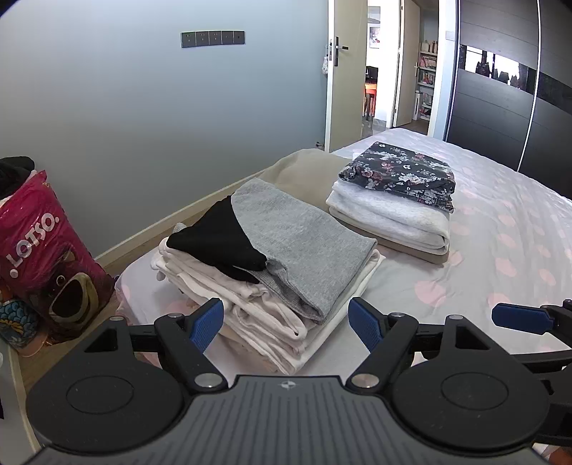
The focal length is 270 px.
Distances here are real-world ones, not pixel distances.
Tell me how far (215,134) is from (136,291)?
1205 mm

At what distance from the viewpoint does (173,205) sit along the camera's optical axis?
1.447 m

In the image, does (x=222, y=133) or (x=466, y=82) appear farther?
(x=466, y=82)

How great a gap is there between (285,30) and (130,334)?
6.276ft

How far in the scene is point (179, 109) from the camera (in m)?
1.193

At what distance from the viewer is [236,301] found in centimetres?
29.1

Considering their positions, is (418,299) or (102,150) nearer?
(418,299)

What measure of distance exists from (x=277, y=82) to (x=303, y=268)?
65.17 inches

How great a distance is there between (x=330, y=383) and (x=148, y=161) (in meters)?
1.421

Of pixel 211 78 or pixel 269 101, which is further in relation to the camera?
pixel 269 101

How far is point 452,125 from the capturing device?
6.468ft

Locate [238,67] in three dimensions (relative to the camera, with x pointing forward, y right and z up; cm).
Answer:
(131.5, -28.6, 100.1)

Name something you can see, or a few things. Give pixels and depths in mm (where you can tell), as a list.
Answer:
- bed [501, 250]: 583 mm
- open doorway [378, 72]: 3092 mm
- pink Lotso bag [43, 250]
- beige garment [300, 171]: 725 mm
- dark wardrobe [501, 89]
- grey knit garment [300, 233]: 373 mm

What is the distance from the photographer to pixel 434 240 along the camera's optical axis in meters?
0.467

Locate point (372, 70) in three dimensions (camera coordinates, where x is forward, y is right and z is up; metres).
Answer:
(3.154, 1.217, 2.420)

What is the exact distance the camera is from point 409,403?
50 millimetres

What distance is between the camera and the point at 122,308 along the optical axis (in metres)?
0.507

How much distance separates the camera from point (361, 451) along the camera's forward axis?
3.9 cm
